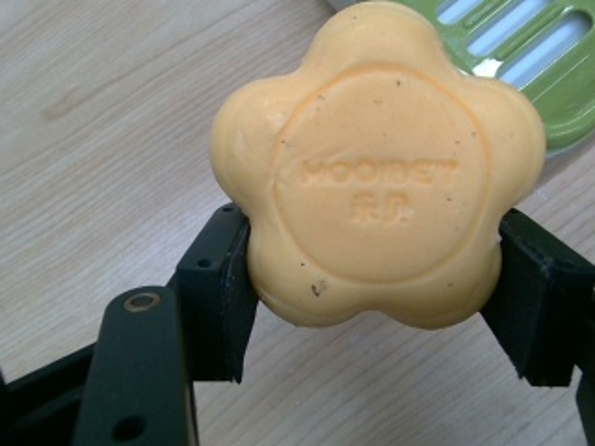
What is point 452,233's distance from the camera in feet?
0.205

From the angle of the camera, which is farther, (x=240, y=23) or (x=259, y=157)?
(x=240, y=23)

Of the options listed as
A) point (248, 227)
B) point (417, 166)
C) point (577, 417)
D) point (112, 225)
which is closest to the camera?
point (417, 166)

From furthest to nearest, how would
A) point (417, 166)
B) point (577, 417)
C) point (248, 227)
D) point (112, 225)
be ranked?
point (112, 225) > point (577, 417) > point (248, 227) > point (417, 166)

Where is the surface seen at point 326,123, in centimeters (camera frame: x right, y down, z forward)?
(0.4, -1.5, 6.1)

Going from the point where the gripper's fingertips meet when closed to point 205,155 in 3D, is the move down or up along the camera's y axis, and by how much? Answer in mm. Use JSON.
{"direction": "up", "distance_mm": 29}

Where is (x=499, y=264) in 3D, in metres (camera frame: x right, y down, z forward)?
(0.039, 0.008, 0.076)

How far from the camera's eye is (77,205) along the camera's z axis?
0.172 m

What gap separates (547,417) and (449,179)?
124 millimetres

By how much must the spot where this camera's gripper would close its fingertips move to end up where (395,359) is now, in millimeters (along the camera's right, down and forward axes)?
(19, 48, 35)

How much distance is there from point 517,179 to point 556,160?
10.4 centimetres

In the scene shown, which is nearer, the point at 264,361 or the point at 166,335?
the point at 166,335

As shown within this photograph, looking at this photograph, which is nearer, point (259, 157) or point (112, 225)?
point (259, 157)

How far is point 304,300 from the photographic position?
6.8 centimetres

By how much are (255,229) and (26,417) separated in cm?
4.4

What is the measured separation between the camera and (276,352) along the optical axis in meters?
0.153

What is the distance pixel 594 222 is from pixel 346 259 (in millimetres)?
126

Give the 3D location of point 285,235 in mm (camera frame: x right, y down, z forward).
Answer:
(-2, 2, 66)

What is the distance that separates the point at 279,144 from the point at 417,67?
0.078 feet

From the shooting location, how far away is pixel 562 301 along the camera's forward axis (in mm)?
66

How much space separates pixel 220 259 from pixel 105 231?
0.382ft

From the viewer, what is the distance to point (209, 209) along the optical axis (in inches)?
6.40

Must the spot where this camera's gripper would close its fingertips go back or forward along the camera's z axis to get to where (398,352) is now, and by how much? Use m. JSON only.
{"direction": "forward", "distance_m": 0.035}

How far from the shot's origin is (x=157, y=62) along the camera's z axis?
17.3 cm

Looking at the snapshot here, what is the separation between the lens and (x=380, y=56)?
60mm

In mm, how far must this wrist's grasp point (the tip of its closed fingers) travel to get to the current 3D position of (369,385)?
68

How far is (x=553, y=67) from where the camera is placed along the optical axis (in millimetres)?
141
